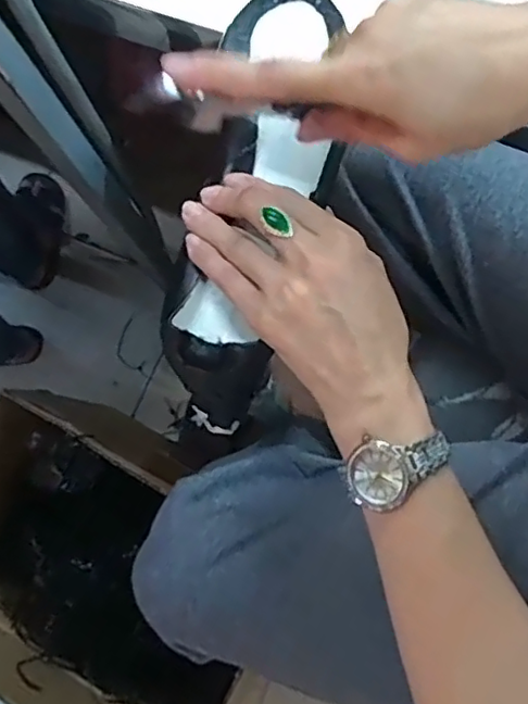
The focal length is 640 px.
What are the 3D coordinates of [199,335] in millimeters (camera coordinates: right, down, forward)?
(-33, -10, 337)

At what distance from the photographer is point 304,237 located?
30.1 centimetres

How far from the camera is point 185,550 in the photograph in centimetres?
49.3

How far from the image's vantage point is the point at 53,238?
1.237m

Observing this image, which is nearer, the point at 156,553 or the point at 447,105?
the point at 447,105

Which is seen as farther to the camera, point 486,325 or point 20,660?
point 20,660

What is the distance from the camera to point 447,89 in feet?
0.806

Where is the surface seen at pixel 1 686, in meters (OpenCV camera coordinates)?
(-0.307, 0.382, 0.852)

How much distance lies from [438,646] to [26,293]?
1.189 metres

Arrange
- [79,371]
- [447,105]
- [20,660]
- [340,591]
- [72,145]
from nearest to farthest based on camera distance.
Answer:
[447,105]
[340,591]
[72,145]
[20,660]
[79,371]

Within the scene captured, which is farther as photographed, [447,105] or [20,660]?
[20,660]

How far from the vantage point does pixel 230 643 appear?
488 millimetres

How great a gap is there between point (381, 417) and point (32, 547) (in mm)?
826

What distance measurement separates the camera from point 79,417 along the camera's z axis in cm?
94.5

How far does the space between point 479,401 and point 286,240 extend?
31.4 centimetres

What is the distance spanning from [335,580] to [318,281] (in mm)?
260

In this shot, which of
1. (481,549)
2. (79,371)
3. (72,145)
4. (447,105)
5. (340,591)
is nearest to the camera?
(447,105)

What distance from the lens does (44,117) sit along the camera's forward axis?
512mm

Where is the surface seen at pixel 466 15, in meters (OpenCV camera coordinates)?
(0.086, -0.142, 0.248)

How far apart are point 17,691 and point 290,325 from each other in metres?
0.750

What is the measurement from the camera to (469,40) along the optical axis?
0.244m

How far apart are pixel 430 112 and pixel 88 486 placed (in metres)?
0.911

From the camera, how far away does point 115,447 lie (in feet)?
3.018
